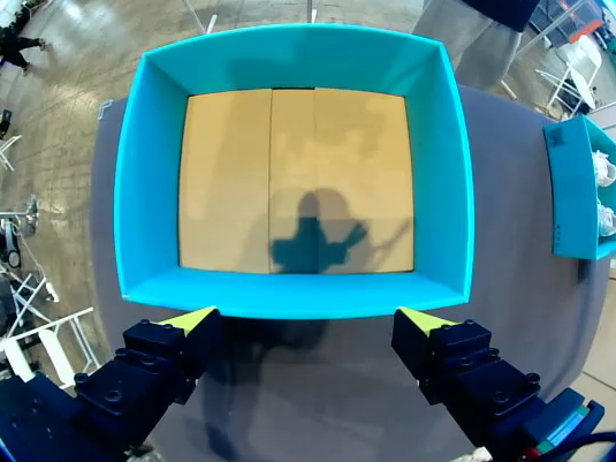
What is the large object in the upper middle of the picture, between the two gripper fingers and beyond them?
An open blue box
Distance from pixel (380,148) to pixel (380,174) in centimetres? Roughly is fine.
4 cm
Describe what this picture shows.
An open blue box with a bare cardboard bottom sits on a dark grey table in front of two black gripper fingers with yellow-green tips, with a smaller blue box holding white items at the right and chairs around the table.
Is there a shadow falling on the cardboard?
Yes, a dark shadow falls across the lower part of the cardboard.
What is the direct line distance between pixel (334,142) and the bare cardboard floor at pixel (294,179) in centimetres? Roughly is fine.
8 cm
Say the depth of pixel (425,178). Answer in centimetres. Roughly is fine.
30 cm
